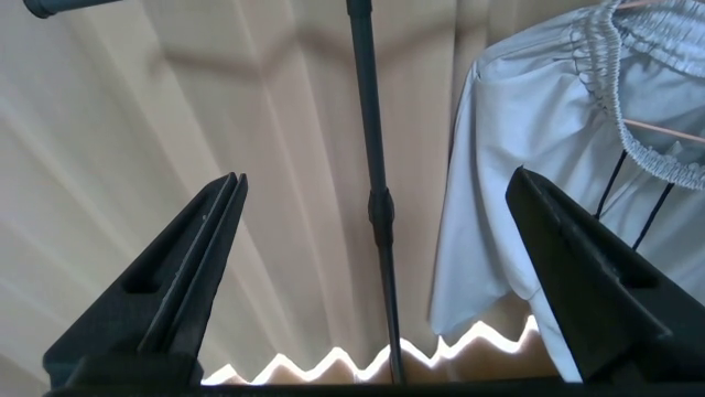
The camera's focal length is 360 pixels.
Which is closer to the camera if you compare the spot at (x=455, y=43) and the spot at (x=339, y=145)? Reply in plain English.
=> The spot at (x=455, y=43) is closest.
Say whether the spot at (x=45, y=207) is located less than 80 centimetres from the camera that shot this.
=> Yes
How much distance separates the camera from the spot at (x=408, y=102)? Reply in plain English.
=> Maybe 52.3 centimetres.
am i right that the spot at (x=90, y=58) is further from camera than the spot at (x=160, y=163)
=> No
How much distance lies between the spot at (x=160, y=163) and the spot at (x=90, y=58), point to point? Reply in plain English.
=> Estimated: 16.6 centimetres.
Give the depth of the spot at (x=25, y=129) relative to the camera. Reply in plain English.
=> I'd say 50.1 centimetres.
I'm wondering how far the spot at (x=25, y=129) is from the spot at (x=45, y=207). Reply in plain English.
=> Straight line: 15.7 centimetres.
